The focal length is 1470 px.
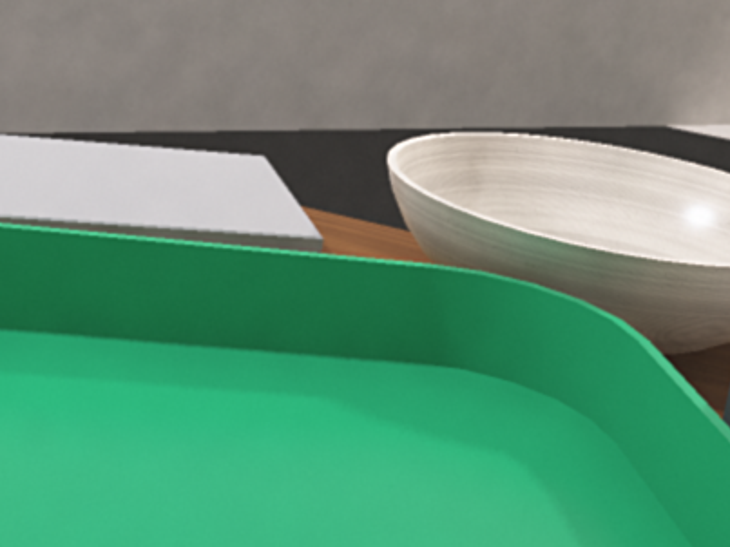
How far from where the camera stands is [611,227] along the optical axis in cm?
65.8

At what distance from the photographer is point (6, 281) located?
48.1 centimetres

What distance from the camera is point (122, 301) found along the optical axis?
49.0cm

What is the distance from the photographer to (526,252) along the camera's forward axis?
511 millimetres

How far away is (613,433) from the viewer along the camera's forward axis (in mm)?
475

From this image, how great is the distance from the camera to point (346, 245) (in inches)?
25.44
